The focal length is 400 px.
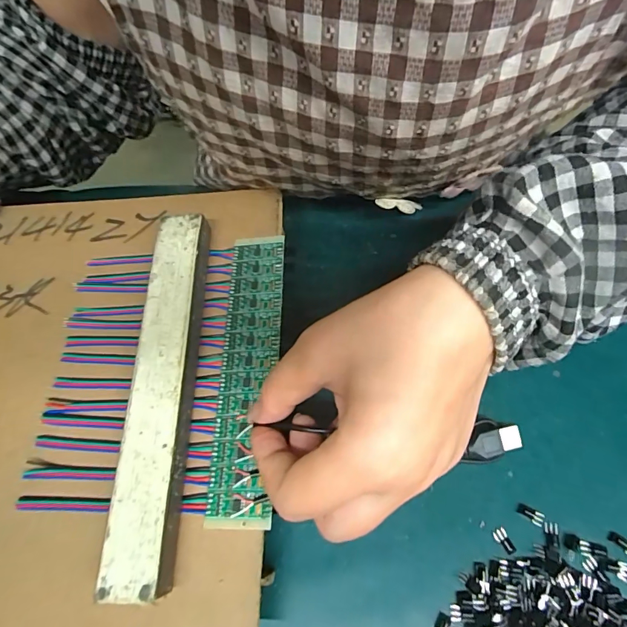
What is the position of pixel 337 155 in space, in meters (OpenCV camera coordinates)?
(0.012, -0.081, 0.204)

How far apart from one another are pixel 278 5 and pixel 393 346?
0.441ft

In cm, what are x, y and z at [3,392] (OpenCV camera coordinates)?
(-17.9, 4.6, 23.2)

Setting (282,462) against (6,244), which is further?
(6,244)

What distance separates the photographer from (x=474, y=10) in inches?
5.44

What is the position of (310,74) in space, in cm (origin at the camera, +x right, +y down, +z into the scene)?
(-0.1, -10.2, 17.1)

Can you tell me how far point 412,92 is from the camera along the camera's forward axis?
0.16m

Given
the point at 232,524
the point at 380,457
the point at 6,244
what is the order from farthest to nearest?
1. the point at 6,244
2. the point at 232,524
3. the point at 380,457

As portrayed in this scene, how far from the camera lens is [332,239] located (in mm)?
298

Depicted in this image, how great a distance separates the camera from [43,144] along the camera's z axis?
0.955 feet

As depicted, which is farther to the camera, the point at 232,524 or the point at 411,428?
the point at 232,524

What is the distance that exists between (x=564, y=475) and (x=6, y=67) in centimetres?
42.2

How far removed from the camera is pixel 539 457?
22.2 cm

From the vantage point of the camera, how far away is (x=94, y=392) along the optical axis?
0.784 feet

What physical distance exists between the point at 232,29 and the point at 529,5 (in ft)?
0.37

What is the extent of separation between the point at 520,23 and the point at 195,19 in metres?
0.12

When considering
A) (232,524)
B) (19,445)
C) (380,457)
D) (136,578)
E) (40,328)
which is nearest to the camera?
(380,457)

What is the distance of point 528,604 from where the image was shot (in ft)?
0.62

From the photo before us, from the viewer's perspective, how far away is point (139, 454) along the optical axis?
191mm

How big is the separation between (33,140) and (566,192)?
332 millimetres

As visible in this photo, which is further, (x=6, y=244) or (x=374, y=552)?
(x=6, y=244)

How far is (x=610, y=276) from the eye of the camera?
0.546 ft

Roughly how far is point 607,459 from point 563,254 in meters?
0.14
